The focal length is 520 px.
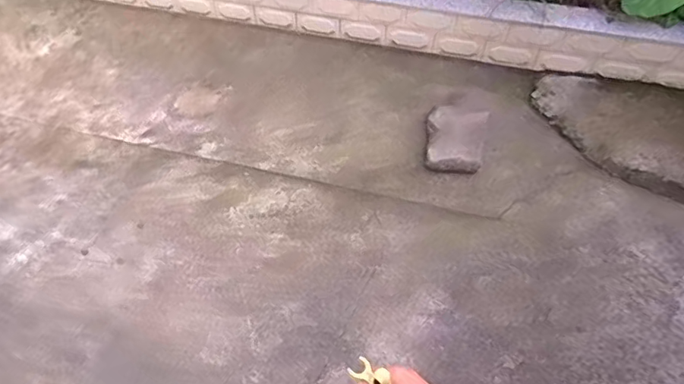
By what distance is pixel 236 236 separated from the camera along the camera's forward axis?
1707 mm

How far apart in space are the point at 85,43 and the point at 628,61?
224.1cm

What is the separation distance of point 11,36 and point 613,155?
262.0 cm

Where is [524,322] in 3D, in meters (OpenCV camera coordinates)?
(0.515, 0.375, 1.522)

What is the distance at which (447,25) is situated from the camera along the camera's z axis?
2.13 metres

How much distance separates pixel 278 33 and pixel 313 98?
40.3 cm

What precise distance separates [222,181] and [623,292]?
4.306 ft

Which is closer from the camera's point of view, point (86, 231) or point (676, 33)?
point (86, 231)

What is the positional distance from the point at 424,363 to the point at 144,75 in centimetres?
166.5

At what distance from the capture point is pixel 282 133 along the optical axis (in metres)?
2.02

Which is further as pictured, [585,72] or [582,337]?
[585,72]

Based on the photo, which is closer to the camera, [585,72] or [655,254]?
[655,254]

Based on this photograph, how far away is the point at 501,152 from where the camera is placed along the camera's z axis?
1.91 m

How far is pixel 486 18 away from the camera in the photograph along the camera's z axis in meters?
2.08

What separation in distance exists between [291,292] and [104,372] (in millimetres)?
595

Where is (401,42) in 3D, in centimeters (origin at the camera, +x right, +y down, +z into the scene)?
(23.9, -62.6, 224.9)

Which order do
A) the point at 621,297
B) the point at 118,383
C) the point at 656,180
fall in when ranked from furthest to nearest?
the point at 656,180
the point at 621,297
the point at 118,383

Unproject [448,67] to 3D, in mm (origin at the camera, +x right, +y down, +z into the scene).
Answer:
(423, -505, 2197)

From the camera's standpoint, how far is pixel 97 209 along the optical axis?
1756 mm

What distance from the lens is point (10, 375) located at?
1.41m

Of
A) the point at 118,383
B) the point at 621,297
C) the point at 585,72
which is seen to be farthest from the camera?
the point at 585,72

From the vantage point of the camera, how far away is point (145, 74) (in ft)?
7.30

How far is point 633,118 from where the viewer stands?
1.98m
